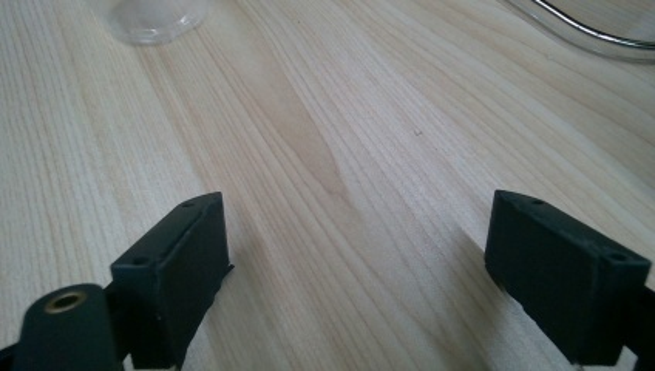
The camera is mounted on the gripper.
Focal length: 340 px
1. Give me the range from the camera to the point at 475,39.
around 5.9 inches
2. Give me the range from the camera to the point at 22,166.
around 4.7 inches
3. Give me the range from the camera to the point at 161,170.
around 4.6 inches
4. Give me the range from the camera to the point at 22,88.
around 5.4 inches
